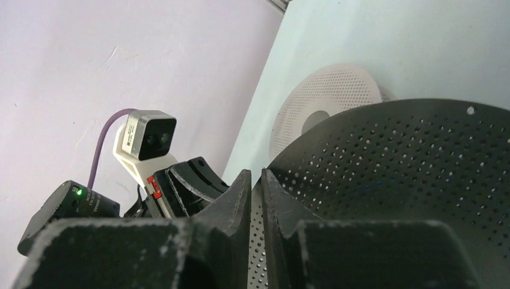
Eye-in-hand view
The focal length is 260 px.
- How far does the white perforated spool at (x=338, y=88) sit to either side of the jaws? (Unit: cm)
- I need to move sideways to line up with the white perforated spool at (x=338, y=88), and the move is 11.3 cm right.
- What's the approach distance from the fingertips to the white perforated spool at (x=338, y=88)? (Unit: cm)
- Depth-wise, along the approach, the white perforated spool at (x=338, y=88) lies in front of the fingers by 20.5 cm.
